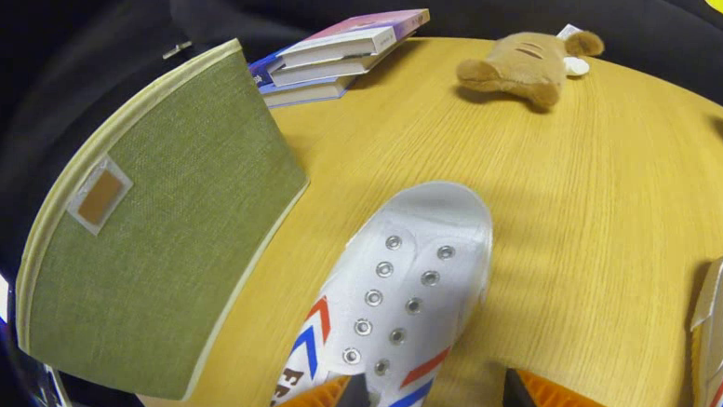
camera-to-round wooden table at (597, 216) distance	18.5 cm.
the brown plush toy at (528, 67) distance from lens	27.8 cm.
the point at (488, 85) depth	29.7 cm.
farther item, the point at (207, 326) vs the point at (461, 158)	The point at (461, 158).
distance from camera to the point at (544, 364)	13.0 cm.
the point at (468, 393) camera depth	13.5 cm.
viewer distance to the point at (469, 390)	13.6 cm.
